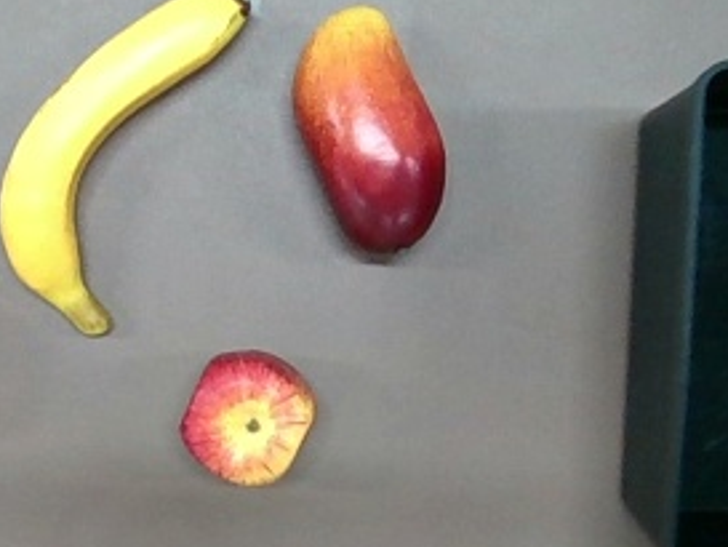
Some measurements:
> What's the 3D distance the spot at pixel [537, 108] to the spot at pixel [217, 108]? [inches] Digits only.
6.7
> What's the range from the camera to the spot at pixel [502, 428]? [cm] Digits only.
58.3
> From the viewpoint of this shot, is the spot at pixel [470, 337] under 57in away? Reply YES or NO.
YES
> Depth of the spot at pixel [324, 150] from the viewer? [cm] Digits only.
52.2
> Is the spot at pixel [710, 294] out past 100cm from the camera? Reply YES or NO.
NO
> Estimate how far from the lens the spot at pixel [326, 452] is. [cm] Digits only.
57.3
